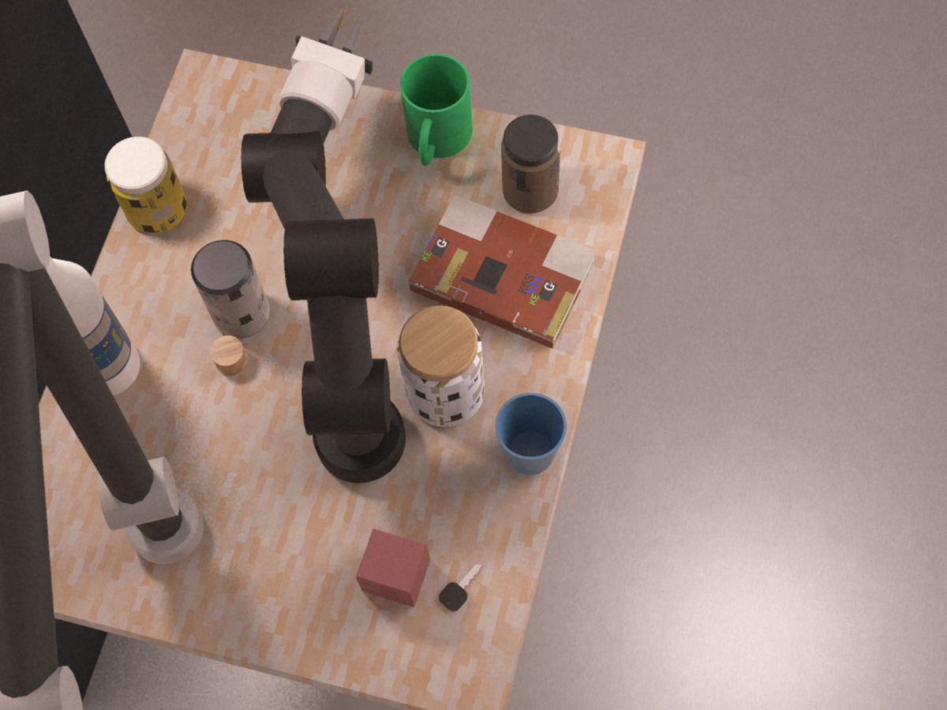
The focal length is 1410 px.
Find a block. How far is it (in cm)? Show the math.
Pixel: (393, 567)
Edges: (362, 558), (423, 577)
Span in pixels = sqrt((423 - 362)^2 + (577 - 558)^2) = 64 px
Physical span ≈ 6.5 cm
Distance from the camera = focal length * physical span / span in pixels = 1410 * 6.5 / 64 = 143.2 cm
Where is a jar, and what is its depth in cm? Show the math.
Pixel: (145, 184)
Edges: (123, 140), (168, 230)
Span in pixels = sqrt((168 - 123)^2 + (230 - 140)^2) = 101 px
Physical span ≈ 11.9 cm
Distance from the camera = focal length * physical span / span in pixels = 1410 * 11.9 / 101 = 166.1 cm
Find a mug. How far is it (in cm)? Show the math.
Pixel: (436, 91)
Edges: (430, 54), (445, 157)
Span in pixels = sqrt((445 - 430)^2 + (157 - 54)^2) = 104 px
Physical span ≈ 12.2 cm
Distance from the camera = focal length * physical span / span in pixels = 1410 * 12.2 / 104 = 165.4 cm
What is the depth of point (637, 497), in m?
2.474
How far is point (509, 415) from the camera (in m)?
1.498
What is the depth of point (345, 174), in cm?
169.0
